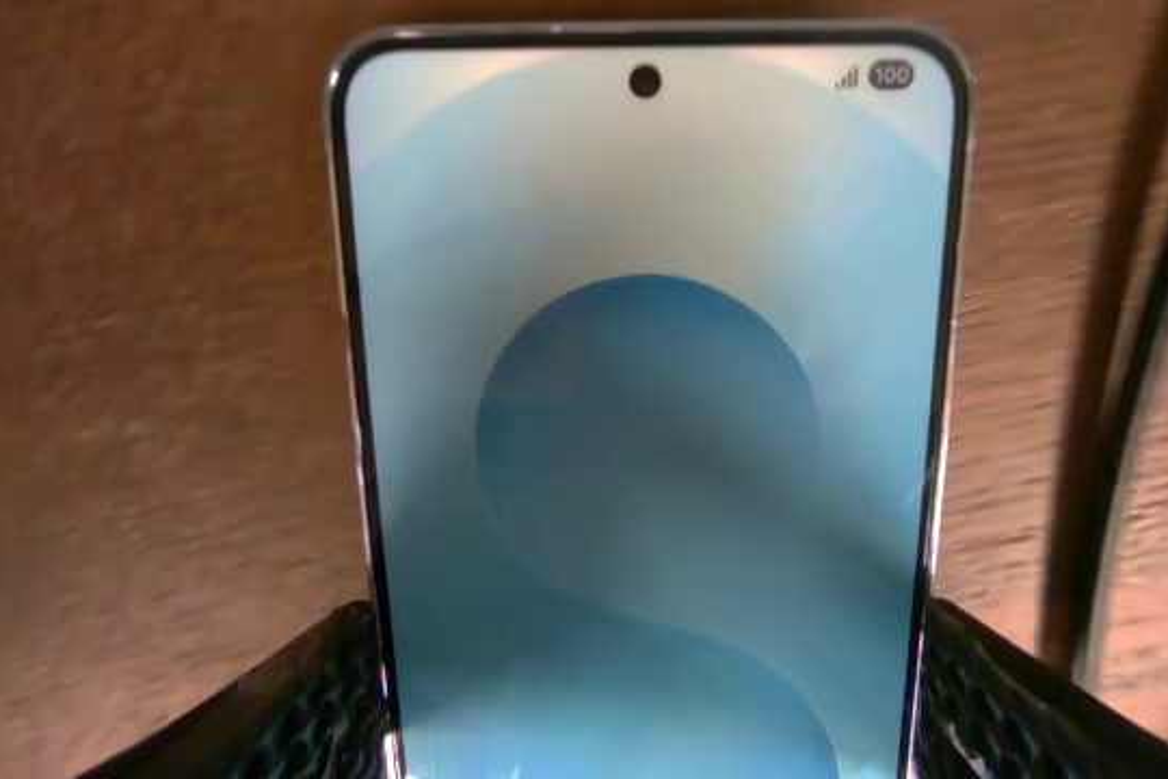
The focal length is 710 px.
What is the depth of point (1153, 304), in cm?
9.2
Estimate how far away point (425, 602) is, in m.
0.086
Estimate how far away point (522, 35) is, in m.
0.072
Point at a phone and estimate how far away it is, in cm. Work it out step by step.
Pixel: (649, 197)
Edges: (355, 403), (944, 399)
Size in pixels = sqrt((944 - 355)**2 + (403 - 399)**2) = 589 px
Actual size ~ 6.8 cm
Distance from the camera = focal length * actual size / size in pixels = 710 * 6.8 / 589 = 8.2 cm
